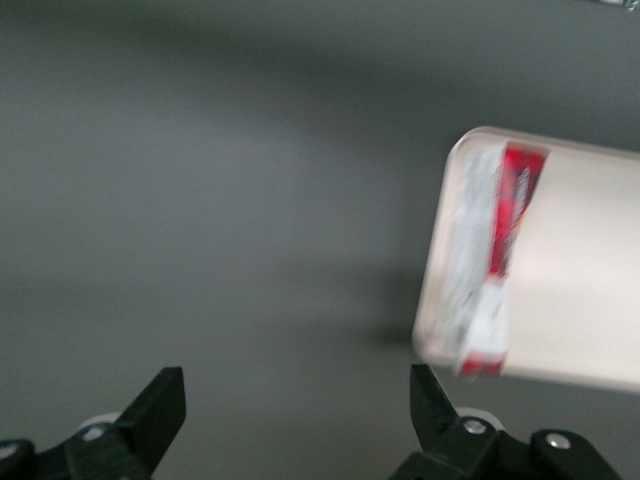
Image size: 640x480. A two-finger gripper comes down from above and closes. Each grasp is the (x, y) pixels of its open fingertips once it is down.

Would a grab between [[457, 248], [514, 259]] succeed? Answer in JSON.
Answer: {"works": true}

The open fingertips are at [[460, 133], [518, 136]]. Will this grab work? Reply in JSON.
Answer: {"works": false, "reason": "slips"}

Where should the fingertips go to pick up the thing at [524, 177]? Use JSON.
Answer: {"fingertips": [[453, 252], [519, 251]]}

